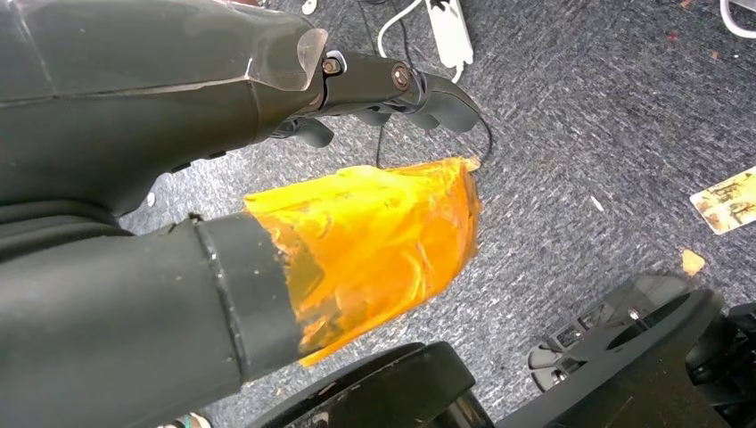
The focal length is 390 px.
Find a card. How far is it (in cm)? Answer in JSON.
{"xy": [726, 201], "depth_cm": 42.5}
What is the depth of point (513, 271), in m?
0.564
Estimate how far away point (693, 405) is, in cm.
11.0
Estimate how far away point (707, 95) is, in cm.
44.2
